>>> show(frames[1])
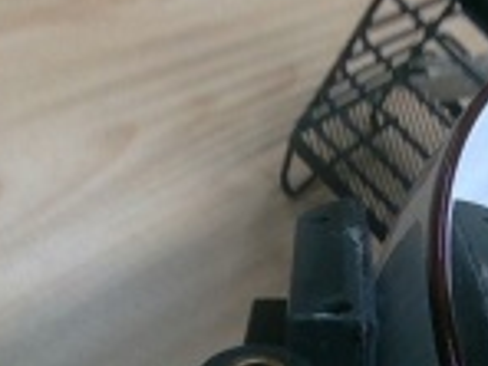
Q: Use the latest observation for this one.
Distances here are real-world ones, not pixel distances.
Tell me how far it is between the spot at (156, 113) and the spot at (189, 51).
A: 0.039 m
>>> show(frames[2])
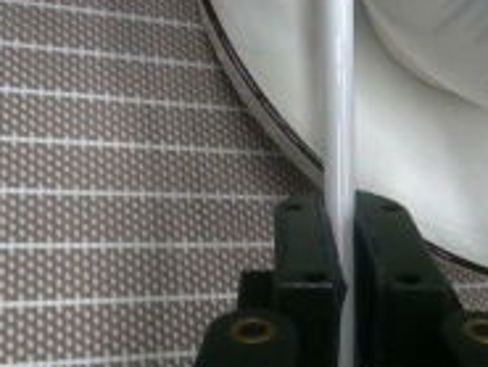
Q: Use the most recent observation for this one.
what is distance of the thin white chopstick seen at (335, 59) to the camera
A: 0.094 m
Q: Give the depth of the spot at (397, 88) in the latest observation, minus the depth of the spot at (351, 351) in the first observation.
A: 0.092 m
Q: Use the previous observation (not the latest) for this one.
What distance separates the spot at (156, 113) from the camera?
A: 0.263 m
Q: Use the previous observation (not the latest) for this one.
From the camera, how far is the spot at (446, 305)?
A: 0.084 m
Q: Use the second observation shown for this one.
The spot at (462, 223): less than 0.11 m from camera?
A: no
